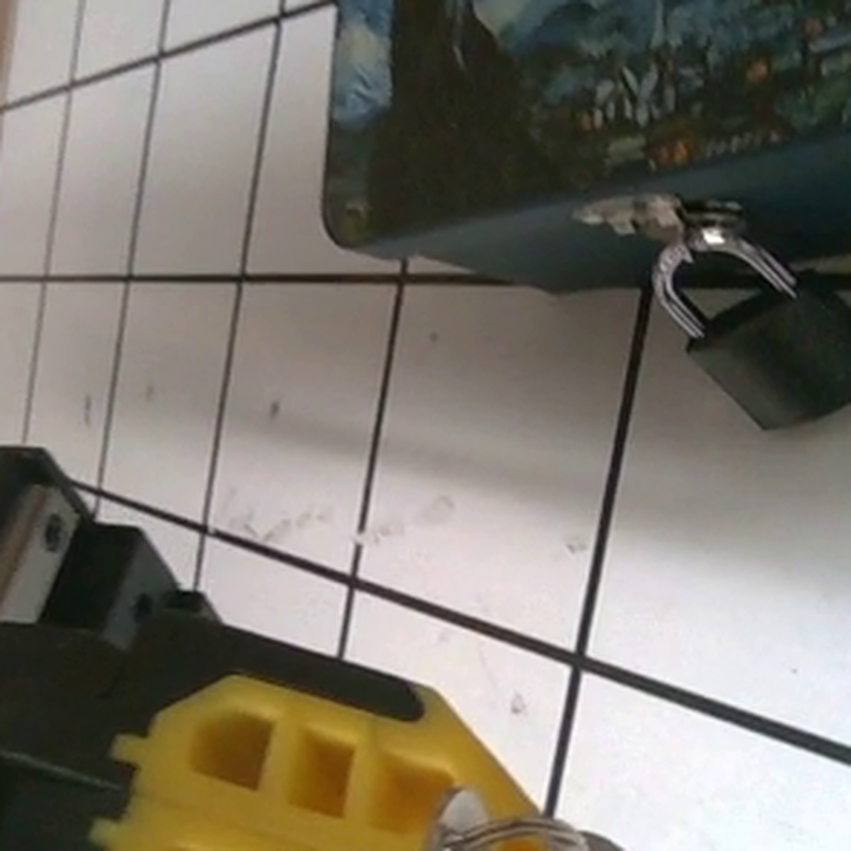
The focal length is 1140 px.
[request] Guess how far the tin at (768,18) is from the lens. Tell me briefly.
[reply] Maybe 182 millimetres.
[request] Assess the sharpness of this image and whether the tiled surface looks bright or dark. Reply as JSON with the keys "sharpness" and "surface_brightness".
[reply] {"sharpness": "somewhat soft", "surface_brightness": "bright"}
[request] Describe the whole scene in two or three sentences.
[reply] A dark blue box with a painted design on top sits on a white tiled surface with dark grout lines, and a padlock hangs from its metal clasp. Black and yellow parts, likely belonging to the gripper, fill the lower left corner. The tiles have a few small marks and smudges.
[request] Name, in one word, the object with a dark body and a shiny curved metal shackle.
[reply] Padlock
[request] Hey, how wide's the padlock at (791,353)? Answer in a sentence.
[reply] That'd be about 27 millimetres.
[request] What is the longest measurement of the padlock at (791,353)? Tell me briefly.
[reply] Around 50 millimetres, longest side.
